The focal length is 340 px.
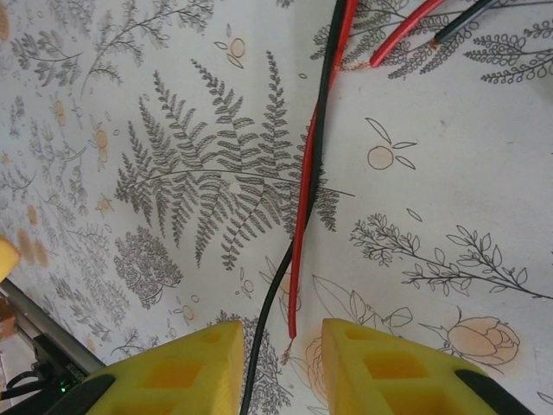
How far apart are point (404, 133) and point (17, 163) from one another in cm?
35.3

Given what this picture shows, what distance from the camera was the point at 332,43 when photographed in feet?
0.36

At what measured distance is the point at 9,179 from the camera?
336 mm

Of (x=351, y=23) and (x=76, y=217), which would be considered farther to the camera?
(x=76, y=217)

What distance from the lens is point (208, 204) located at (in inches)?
6.51

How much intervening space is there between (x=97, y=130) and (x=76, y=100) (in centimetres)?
3.0

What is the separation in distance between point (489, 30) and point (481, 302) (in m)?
0.08

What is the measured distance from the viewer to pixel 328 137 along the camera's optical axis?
4.72 inches

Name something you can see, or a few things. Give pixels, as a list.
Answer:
- black cable [318, 156]
- red cable [301, 233]

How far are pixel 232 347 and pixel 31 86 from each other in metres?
0.29

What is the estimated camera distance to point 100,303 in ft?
0.88

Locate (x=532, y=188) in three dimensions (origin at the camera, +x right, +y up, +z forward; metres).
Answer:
(0.067, 0.005, 0.088)

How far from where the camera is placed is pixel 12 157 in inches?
12.51

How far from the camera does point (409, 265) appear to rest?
0.369 ft

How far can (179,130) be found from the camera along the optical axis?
0.17 metres

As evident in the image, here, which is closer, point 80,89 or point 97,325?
point 80,89

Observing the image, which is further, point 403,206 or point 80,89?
point 80,89

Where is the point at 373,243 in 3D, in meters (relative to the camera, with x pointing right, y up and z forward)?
(0.033, -0.013, 0.118)
